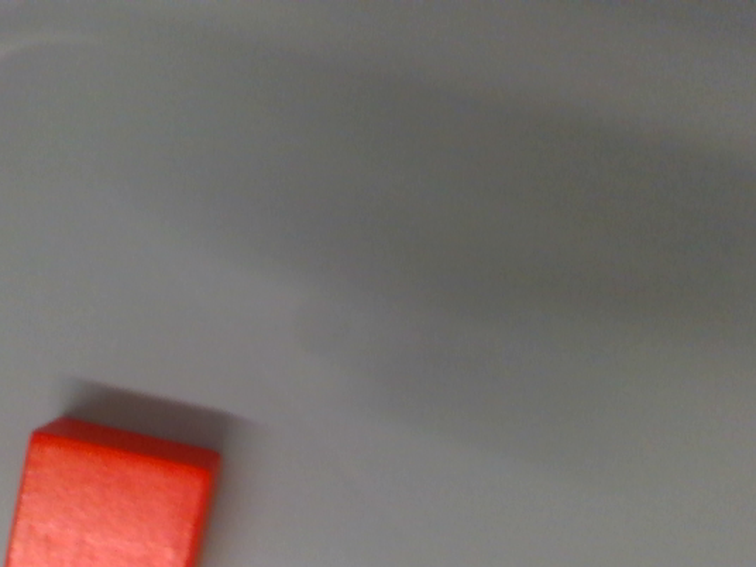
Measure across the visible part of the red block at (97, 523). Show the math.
Real size ≈ 4.5 cm
Edge pixels: (17, 506), (198, 545)
Size in pixels = √((198 − 17)² + (545 − 506)²) = 185 px
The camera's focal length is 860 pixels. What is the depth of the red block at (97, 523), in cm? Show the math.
Depth = focal length × real size ÷ size in pixels = 860 × 4.5 ÷ 185 = 20.9 cm
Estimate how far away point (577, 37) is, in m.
0.220
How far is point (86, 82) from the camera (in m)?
0.224
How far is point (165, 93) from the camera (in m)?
0.224
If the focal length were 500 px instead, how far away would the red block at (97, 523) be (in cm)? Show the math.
Depth = focal length × real size ÷ size in pixels = 500 × 4.5 ÷ 185 = 12.2 cm
